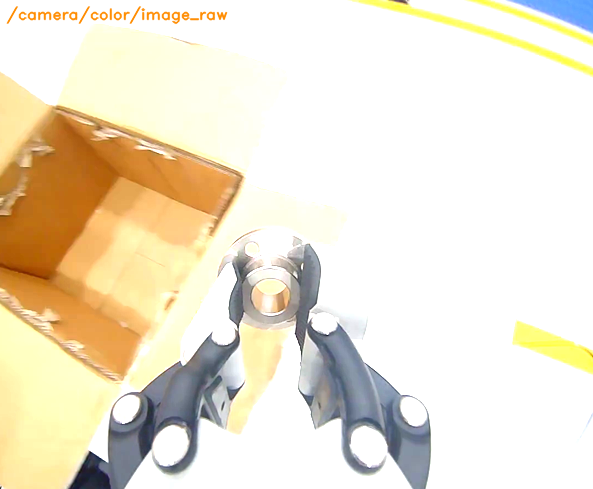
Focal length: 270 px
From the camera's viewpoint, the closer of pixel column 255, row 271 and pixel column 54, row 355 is pixel column 255, row 271.
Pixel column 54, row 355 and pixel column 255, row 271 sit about 10 inches from each other.
